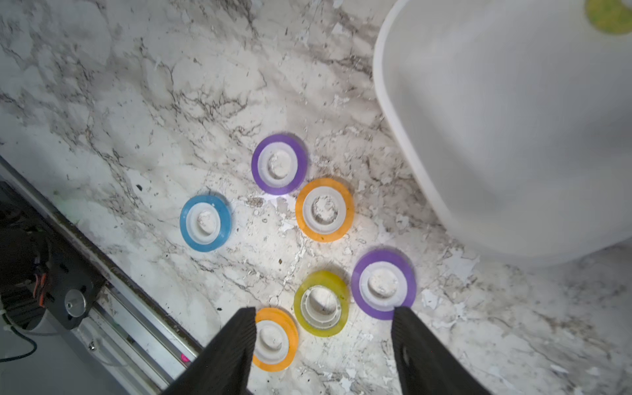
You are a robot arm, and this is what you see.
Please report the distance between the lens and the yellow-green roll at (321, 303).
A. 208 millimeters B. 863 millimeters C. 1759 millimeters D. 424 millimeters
A
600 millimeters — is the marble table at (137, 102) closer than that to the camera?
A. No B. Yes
B
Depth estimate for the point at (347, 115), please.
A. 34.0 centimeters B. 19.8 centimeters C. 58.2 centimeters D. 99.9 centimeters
B
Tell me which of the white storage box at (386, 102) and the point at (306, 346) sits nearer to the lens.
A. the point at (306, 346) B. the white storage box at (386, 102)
B
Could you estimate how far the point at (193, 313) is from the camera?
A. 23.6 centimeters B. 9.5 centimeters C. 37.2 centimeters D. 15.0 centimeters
A
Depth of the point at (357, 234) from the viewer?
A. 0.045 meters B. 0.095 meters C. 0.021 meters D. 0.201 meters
D
